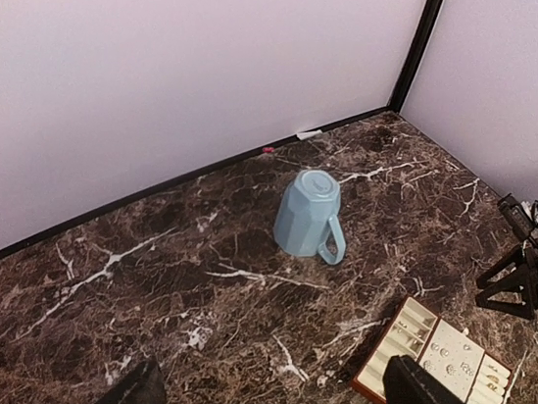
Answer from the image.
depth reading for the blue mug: 43.2 cm.
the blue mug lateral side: Right.
